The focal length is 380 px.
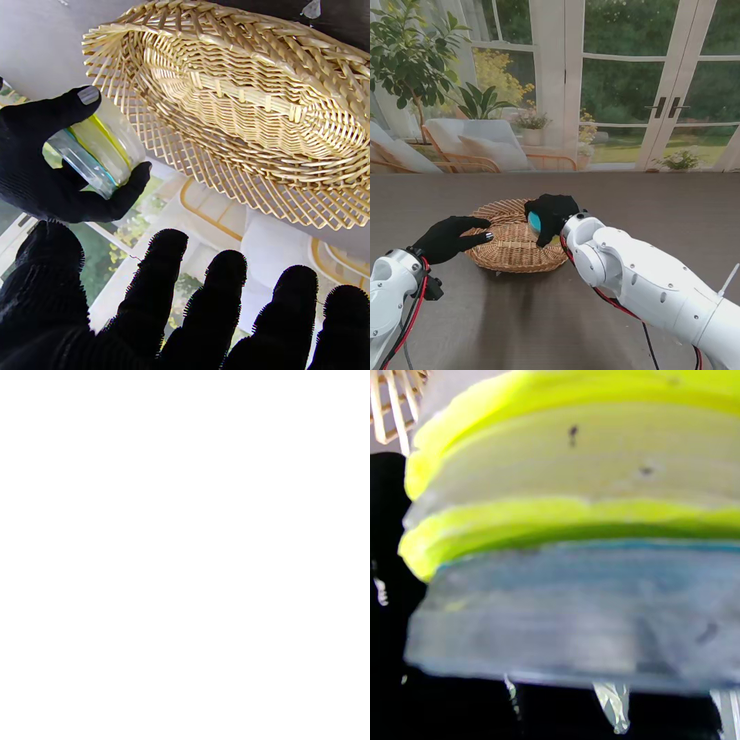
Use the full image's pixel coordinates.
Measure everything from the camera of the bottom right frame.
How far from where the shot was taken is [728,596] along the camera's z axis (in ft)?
0.179

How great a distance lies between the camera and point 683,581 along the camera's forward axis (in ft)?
0.179

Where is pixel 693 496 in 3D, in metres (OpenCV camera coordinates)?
(0.021, -0.009, 0.057)

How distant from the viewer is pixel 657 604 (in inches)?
2.15

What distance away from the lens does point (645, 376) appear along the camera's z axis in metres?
0.062

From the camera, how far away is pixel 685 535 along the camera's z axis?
5.8 centimetres

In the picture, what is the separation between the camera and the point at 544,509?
6.0cm

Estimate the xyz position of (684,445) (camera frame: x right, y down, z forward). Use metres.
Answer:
(0.021, -0.017, 0.059)

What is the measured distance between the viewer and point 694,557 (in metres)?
0.055

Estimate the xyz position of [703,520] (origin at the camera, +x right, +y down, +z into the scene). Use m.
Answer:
(0.022, -0.005, 0.057)

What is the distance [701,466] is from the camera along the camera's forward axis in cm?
5.8

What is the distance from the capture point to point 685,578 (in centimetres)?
5.5
